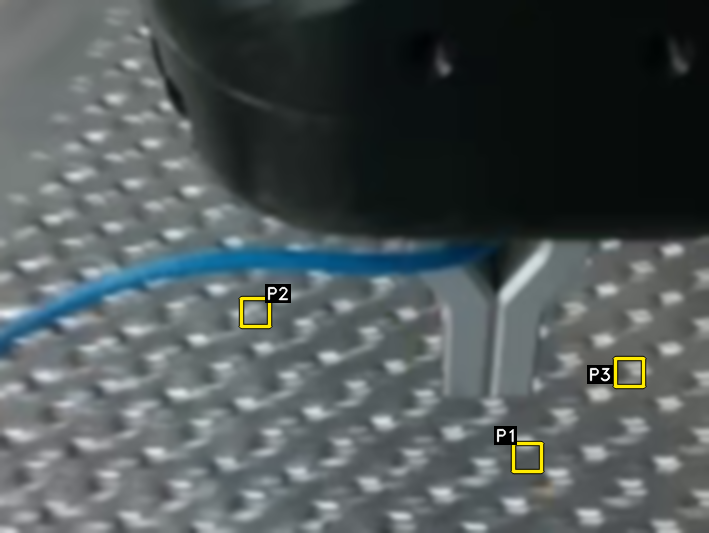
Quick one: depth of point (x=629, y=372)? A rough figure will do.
around 31 centimetres
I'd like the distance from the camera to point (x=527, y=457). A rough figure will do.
around 29 centimetres
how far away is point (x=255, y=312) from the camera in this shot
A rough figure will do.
around 33 centimetres
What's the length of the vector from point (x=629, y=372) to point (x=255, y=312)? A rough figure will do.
around 11 centimetres
